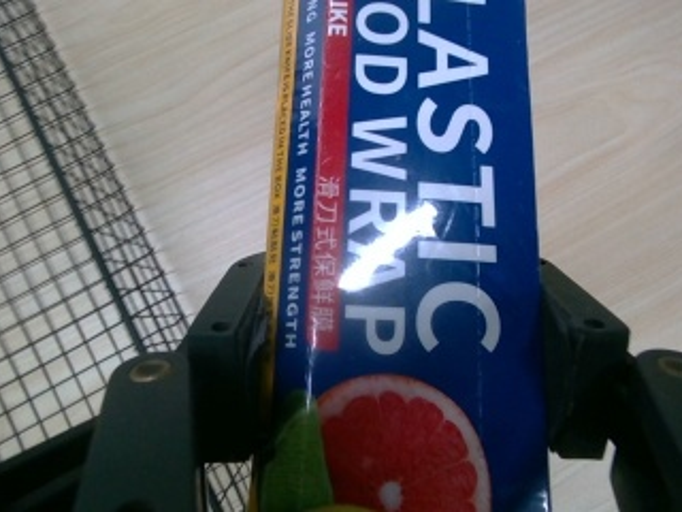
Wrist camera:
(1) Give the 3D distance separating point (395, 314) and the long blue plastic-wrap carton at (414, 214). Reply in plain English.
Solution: Point (395, 314) and the long blue plastic-wrap carton at (414, 214) are 1.9 cm apart.
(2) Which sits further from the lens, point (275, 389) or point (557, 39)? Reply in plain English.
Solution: When point (557, 39) and point (275, 389) are compared by camera distance, the farther is point (557, 39).
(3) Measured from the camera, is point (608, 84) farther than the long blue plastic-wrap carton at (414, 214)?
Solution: Yep
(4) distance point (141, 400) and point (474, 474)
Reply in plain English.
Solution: Straight-line distance, point (141, 400) to point (474, 474): 5.2 cm.
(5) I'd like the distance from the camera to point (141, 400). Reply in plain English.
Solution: From the lens, point (141, 400) is about 6.2 cm away.
